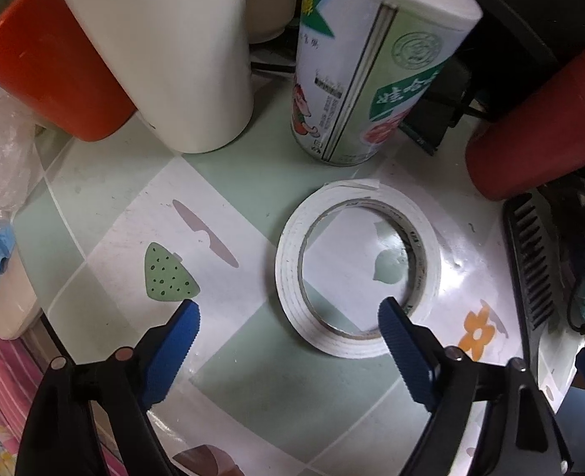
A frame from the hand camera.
The difference in camera distance, the spot at pixel [441, 73] minus the spot at pixel [335, 367], is 0.028 metres.
Out of the spot at pixel [423, 107] and the spot at pixel [137, 54], closest to the camera is the spot at pixel [137, 54].
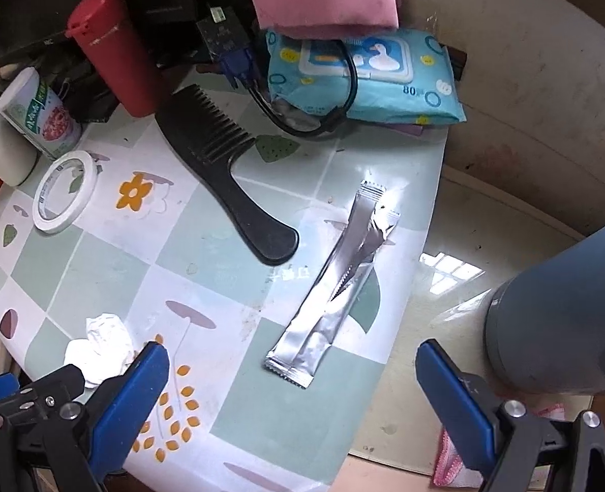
The difference in camera distance, the spot at pixel [32, 340] minus the spot at pixel [152, 476], is 0.051 metres.
Out of the spot at pixel [117, 28] and the spot at pixel [457, 67], closest to the camera is the spot at pixel [117, 28].
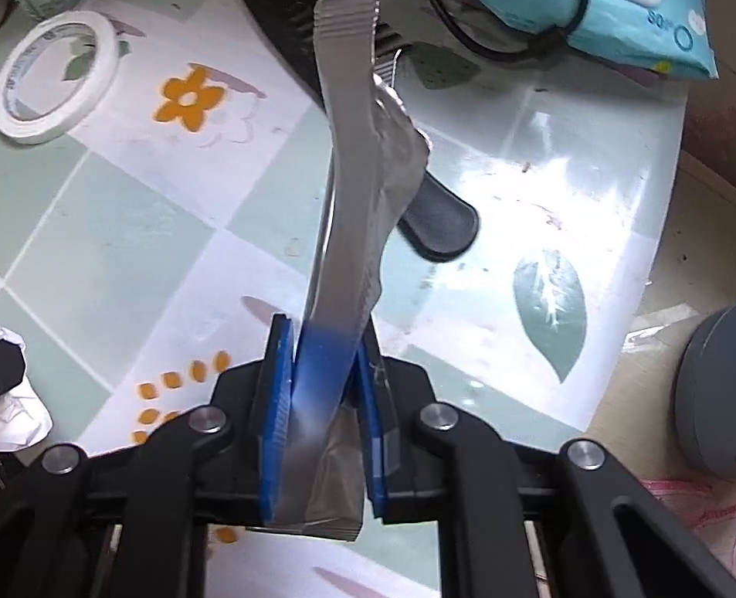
The difference in camera distance, the spot at pixel [720, 318] minus the spot at pixel [462, 154], is 0.087 metres.
